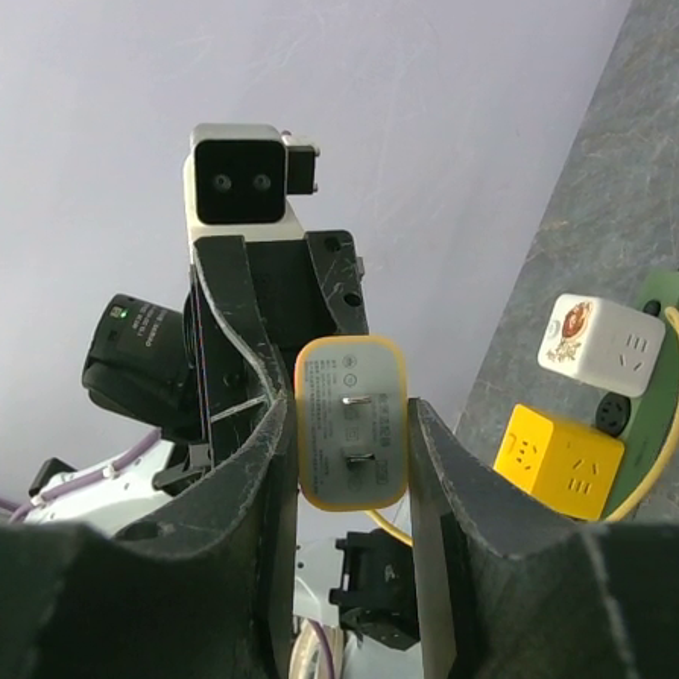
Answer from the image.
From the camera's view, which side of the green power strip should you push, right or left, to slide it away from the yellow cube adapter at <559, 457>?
left

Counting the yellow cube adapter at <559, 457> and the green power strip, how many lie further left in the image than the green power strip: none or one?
one

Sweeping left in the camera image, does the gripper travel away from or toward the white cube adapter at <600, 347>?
away from

